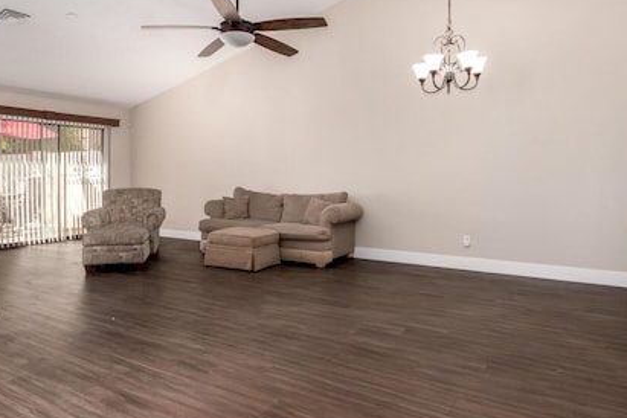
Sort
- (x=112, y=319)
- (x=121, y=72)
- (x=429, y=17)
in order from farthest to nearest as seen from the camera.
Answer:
(x=121, y=72) → (x=429, y=17) → (x=112, y=319)

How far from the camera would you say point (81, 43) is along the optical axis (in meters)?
5.61

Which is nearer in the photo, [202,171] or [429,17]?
[429,17]

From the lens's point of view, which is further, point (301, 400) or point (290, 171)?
point (290, 171)

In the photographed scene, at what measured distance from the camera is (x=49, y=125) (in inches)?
282

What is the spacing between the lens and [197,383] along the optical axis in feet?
8.46

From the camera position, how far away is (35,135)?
695 centimetres

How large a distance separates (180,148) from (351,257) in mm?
3568

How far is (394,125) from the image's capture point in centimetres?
604

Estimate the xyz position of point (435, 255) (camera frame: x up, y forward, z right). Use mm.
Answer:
(-530, 5915, 1422)

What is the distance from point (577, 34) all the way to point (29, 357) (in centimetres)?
558

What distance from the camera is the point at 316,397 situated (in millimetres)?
2481

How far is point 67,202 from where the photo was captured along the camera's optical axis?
24.6 ft

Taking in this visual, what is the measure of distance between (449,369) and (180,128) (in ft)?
20.6

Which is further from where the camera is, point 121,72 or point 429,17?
point 121,72

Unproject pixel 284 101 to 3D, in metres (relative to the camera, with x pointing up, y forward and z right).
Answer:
(1.57, 6.84, -0.43)

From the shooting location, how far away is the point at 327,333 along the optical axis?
3.45 m

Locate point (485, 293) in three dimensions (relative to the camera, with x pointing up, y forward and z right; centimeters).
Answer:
(-76, 467, 157)

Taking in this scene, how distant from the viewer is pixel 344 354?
306 cm

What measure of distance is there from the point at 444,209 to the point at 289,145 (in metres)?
2.36

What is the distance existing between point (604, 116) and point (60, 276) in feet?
19.0

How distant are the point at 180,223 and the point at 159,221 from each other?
2.13m

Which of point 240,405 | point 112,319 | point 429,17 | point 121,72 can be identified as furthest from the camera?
point 121,72
